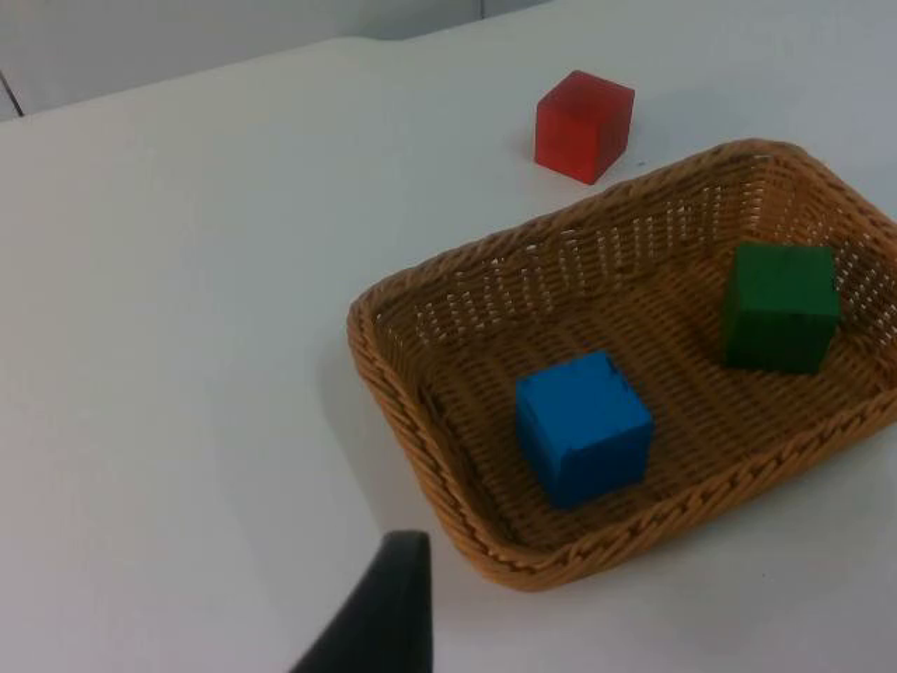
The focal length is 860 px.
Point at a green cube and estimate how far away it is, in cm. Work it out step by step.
Position in the image: (779, 307)
Edges: (777, 370), (784, 245)
Size in the image = √((784 - 777)² + (370 - 245)²) = 125 px
Real size ≈ 6.7 cm
Depth = focal length × real size / size in the image = 860 × 6.7 / 125 = 46.1 cm
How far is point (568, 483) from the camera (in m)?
0.41
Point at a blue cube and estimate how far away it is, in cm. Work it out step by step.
Position in the image: (583, 424)
Edges: (560, 364), (609, 491)
Size in the image = √((609 - 560)² + (491 - 364)²) = 136 px
Real size ≈ 6.8 cm
Depth = focal length × real size / size in the image = 860 × 6.8 / 136 = 43.0 cm
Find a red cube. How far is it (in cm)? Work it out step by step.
Position in the image: (583, 118)
Edges: (565, 174), (598, 78)
Size in the image = √((598 - 565)² + (174 - 78)²) = 102 px
Real size ≈ 6.7 cm
Depth = focal length × real size / size in the image = 860 × 6.7 / 102 = 56.5 cm
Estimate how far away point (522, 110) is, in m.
0.66
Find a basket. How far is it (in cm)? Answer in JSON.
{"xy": [621, 272], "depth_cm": 51.5}
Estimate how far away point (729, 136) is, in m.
0.63
